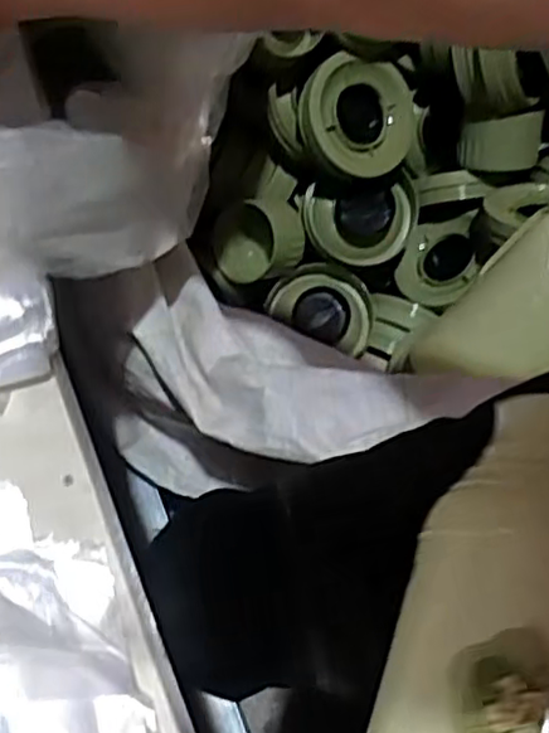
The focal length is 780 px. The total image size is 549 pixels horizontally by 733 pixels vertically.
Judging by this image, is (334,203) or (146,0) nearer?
(146,0)

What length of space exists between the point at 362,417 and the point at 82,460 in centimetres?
27.0

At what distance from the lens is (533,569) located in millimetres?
332

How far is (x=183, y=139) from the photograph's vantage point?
70.8cm

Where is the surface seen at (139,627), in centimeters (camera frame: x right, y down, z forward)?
(-8.4, 16.2, 46.7)

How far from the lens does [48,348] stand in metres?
0.512

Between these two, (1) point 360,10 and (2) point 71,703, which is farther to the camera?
(2) point 71,703

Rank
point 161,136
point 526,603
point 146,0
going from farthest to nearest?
point 161,136 > point 146,0 > point 526,603

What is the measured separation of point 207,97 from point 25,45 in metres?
0.165

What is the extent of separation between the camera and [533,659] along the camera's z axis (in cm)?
31.5

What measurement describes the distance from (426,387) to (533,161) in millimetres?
414

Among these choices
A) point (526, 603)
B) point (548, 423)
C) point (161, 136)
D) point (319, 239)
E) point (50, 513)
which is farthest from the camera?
point (319, 239)

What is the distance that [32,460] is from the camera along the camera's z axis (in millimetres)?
499

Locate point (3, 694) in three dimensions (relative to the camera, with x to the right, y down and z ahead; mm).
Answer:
(-156, 189, 426)

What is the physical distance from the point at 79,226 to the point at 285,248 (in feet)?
1.361

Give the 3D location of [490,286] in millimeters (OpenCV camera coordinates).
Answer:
(215, -77, 808)

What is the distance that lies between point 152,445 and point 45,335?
42.8 centimetres

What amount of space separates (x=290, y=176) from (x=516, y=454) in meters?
0.675

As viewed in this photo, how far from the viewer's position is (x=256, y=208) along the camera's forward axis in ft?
3.030

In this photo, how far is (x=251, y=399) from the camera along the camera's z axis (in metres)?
0.680

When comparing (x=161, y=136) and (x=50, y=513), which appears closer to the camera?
(x=50, y=513)

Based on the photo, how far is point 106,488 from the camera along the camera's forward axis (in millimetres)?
492

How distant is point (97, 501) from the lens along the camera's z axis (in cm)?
48.7
